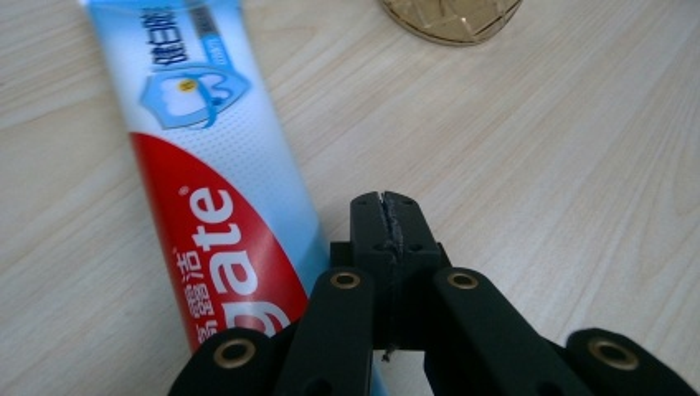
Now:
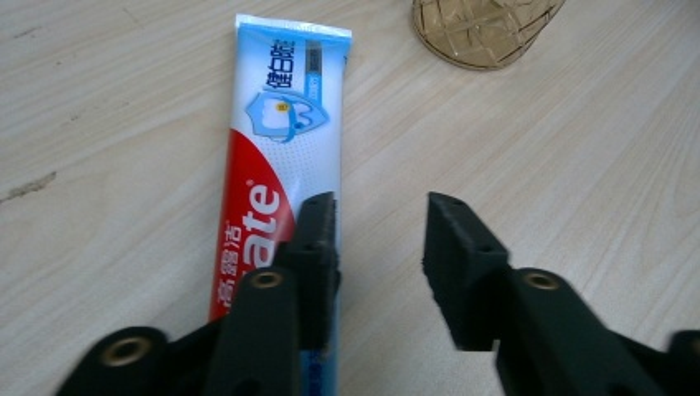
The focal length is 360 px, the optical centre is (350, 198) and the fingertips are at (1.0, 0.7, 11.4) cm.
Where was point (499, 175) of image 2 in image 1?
[477, 169]
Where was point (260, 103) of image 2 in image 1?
[155, 89]
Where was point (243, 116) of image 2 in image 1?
[140, 111]
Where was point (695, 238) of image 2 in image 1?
[696, 240]
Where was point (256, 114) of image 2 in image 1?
[157, 104]
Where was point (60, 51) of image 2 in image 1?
out of view
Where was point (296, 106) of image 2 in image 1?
[204, 79]
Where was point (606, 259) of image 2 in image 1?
[601, 268]
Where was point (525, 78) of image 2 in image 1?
[506, 55]
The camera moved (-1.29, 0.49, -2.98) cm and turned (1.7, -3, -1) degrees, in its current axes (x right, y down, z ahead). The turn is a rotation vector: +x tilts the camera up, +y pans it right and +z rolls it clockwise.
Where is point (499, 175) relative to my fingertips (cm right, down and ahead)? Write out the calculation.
Match in image 1: (477, 169)
Lens distortion: small
Without the rotation = (477, 169) rotated by (-1.7, 3, 1) degrees = (499, 182)
Parallax in y = 182 - 175 = 7 px, too small to triangulate
Depth: about 17.1 cm
Right of the camera = (x - centre x) * depth / focal length = (499 - 350) * 17.1 / 360 = 7.1 cm
Down from the camera = (y - centre y) * depth / focal length = (175 - 198) * 17.1 / 360 = -1.1 cm
Offset = (right, down, depth) - fingertips = (7.1, -1.1, 17.1) - (1.0, 0.7, 11.4) = (6.1, -1.8, 5.7) cm
Would closing now pinch that exact spot? no
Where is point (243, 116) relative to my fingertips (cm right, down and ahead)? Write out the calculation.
Match in image 1: (140, 111)
Lens distortion: small
Without the rotation = (140, 111) rotated by (-1.7, 3, 1) degrees = (167, 121)
Parallax in x = 167 - 243 = -76 px
Pixels from centre = 167 - 350 = -183 px
Depth = (focal length * move right - pixels from centre * move ahead) / parallax = (360 * (-1.29) - (-183) * (-2.98)) / (-76) = (-464.4 - 545.34) / (-76) = -1009.74 / (-76) = 13.3 cm
Right of the camera = (x - centre x) * depth / focal length = (243 - 350) * 13.3 / 360 = -4.0 cm
Down from the camera = (y - centre y) * depth / focal length = (116 - 198) * 13.3 / 360 = -3.0 cm
Offset = (right, down, depth) - fingertips = (-4.0, -3.0, 13.3) - (1.0, 0.7, 11.4) = (-5.0, -3.7, 1.9) cm
Would closing now pinch that exact spot? no
